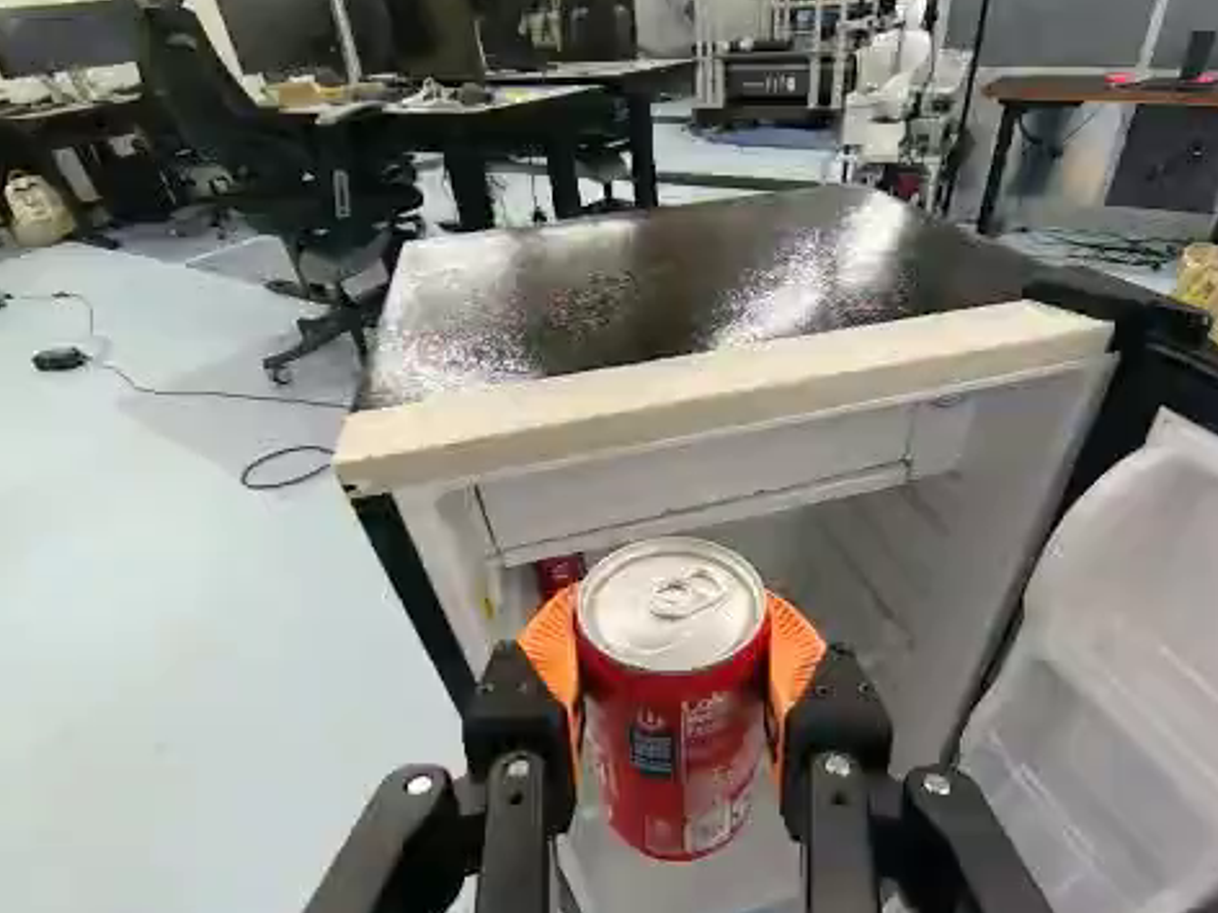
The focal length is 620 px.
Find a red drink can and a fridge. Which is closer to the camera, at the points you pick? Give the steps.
Red drink can: at (669, 609), depth ≈ 16.3 cm
Fridge: at (1134, 584), depth ≈ 37.1 cm
Depths: 16.3 < 37.1
Closer: red drink can
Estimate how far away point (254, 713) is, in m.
1.13
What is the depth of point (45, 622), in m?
1.33
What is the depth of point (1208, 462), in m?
0.32
